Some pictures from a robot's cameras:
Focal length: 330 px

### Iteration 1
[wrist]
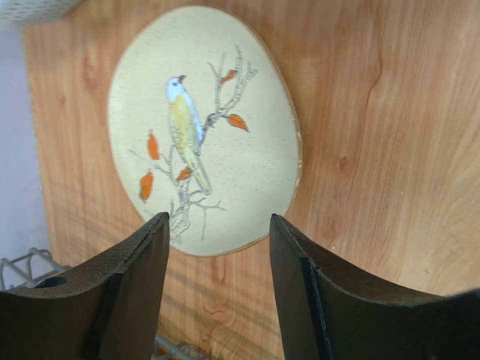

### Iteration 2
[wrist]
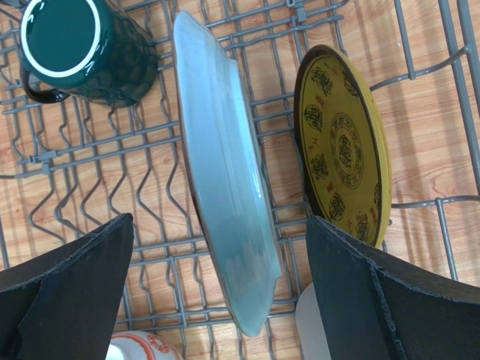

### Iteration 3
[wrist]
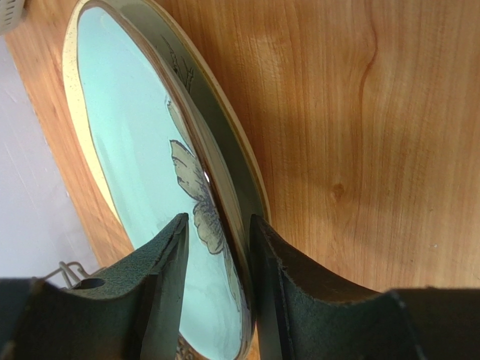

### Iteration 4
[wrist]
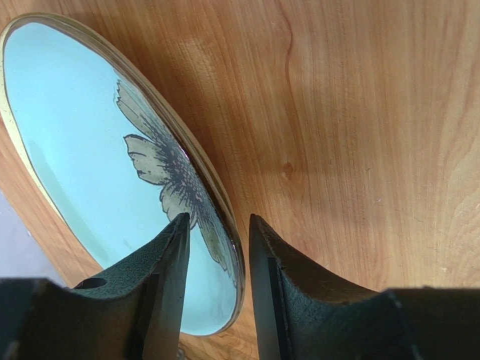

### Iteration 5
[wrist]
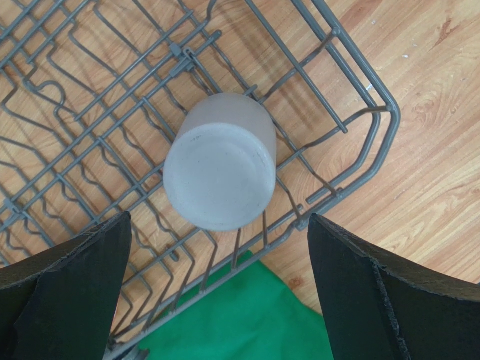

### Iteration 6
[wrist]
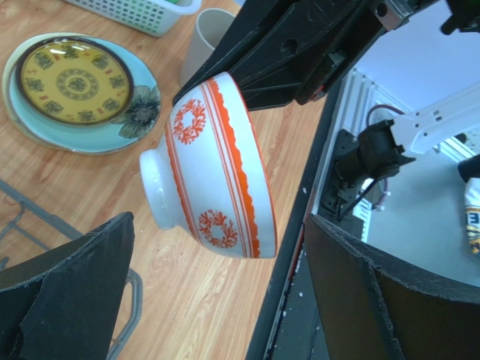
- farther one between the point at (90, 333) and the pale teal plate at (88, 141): The pale teal plate at (88, 141).
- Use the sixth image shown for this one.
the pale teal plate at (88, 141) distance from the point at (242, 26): 309 mm.
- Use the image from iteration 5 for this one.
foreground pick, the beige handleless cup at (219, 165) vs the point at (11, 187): The beige handleless cup at (219, 165).
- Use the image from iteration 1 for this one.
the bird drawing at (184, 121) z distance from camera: 281 mm.
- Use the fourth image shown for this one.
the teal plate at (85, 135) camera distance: 188 mm.
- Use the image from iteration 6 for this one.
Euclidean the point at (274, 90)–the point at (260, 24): 52 mm.
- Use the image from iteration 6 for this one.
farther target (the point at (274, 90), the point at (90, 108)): The point at (90, 108).
